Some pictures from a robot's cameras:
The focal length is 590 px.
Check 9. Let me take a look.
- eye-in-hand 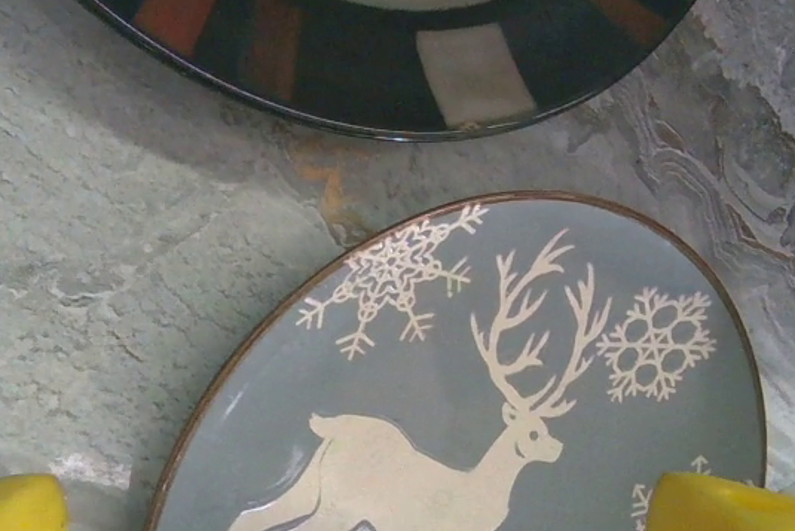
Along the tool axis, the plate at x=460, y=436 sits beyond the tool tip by 69 mm.
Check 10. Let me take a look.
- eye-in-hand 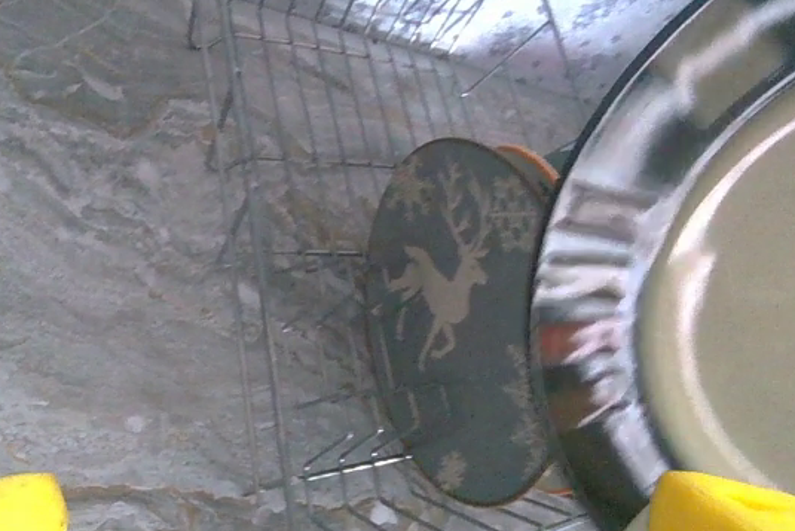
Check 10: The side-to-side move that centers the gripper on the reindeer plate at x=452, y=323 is 61 mm right.
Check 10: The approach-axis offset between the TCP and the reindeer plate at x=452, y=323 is 250 mm.
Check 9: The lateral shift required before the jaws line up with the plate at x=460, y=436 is 31 mm right.
